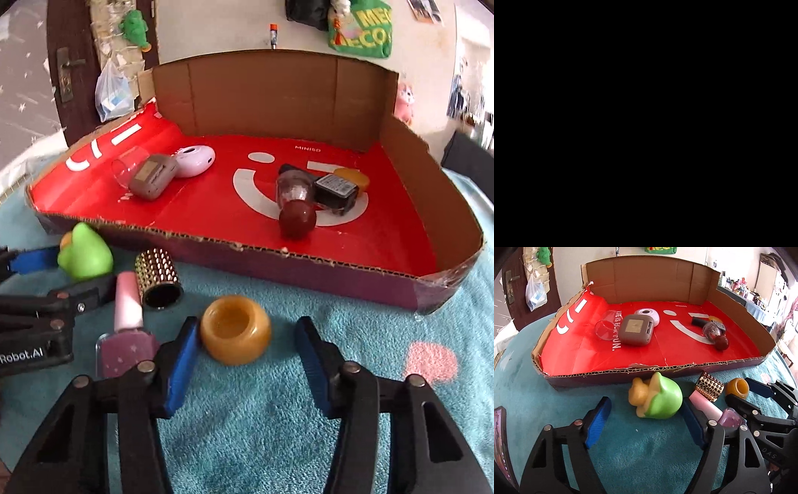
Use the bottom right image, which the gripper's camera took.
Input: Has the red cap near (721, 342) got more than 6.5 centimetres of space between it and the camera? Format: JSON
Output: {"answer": true}
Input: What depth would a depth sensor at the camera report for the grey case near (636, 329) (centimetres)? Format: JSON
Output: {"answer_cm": 15.7}
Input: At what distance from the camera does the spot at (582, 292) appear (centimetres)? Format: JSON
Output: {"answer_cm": 19.2}
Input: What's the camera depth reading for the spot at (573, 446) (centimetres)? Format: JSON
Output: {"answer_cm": 4.9}
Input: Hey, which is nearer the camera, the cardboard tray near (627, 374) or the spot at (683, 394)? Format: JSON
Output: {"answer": "cardboard tray near (627, 374)"}
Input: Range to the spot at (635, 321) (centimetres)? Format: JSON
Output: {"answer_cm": 16.1}
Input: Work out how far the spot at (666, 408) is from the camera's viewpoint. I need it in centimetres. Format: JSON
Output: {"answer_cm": 9.1}
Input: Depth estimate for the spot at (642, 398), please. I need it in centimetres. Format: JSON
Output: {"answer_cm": 9.1}
